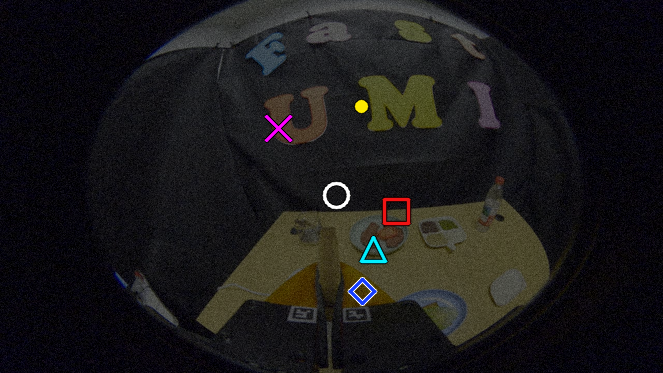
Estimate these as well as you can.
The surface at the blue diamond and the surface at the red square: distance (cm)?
The distance is about 62.2 centimetres.
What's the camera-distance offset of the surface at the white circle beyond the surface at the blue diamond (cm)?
The surface at the white circle is farther by 73.1 centimetres.
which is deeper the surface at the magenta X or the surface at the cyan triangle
Looks like the surface at the magenta X.
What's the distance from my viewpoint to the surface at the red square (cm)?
The depth is 66.2 centimetres.
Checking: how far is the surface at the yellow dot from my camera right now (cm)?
Its depth is about 64.5 centimetres.
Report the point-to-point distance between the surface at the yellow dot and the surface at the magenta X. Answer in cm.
Around 40.5 centimetres, point to point.
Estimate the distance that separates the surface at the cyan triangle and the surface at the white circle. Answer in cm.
About 39.8 centimetres, straight-line.
